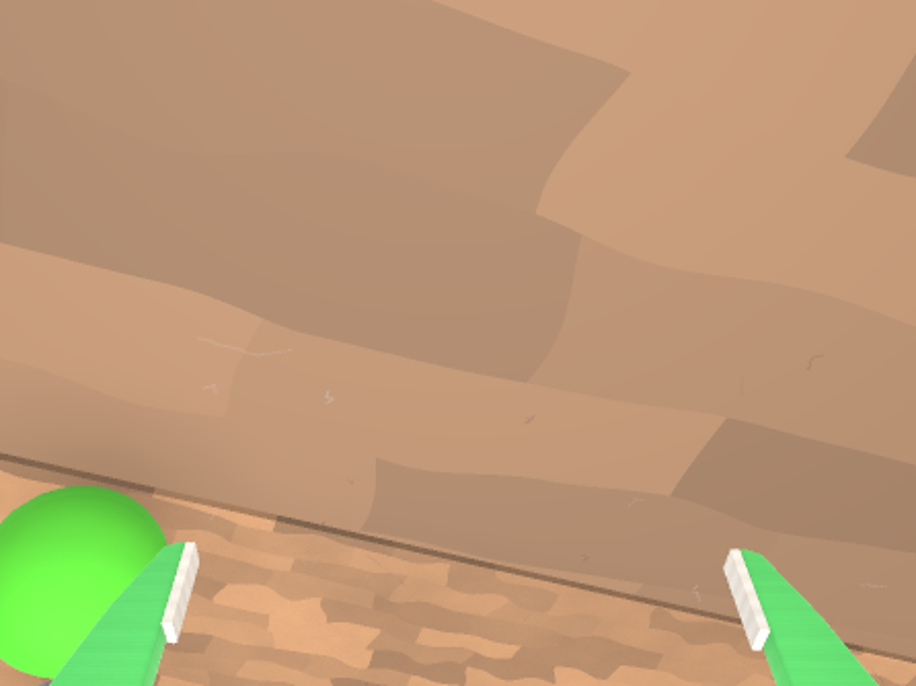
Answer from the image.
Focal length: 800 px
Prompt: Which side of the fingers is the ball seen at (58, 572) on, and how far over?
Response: Left: 10.9 cm.

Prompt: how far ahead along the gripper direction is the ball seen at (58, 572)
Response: 5.5 cm.

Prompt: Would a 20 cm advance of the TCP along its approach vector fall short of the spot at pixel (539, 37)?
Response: No.

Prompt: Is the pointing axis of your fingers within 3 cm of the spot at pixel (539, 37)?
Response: No.

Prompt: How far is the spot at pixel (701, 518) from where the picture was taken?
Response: 27.9 cm.

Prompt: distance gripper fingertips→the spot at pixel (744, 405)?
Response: 15.0 cm.

